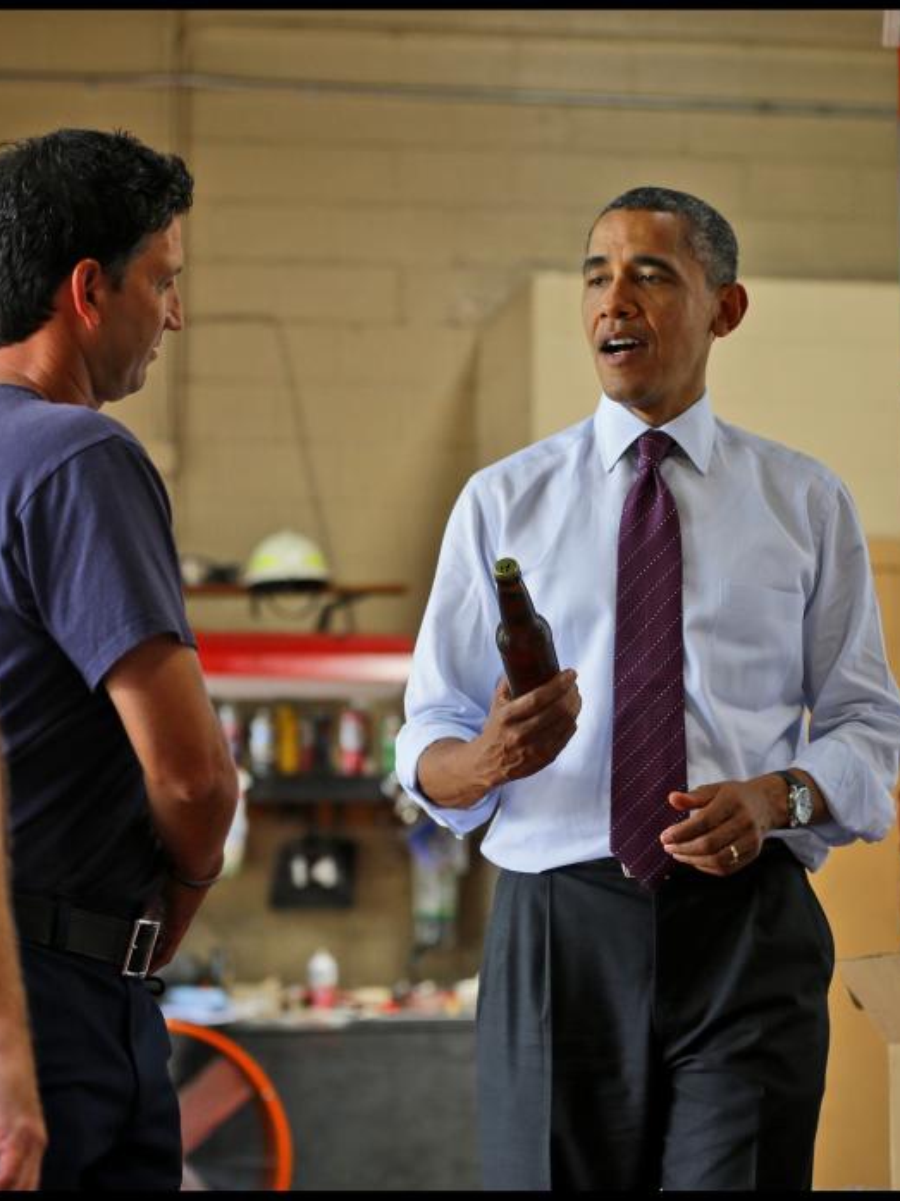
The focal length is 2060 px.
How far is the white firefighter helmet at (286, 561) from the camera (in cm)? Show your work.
Endpoints: (241, 576), (331, 576)
Actual size ≈ 34.7 cm
Apparent size = 331 - 241 = 90 px
Distance = focal length * actual size / apparent size = 2060 * 34.7 / 90 = 794.2 cm
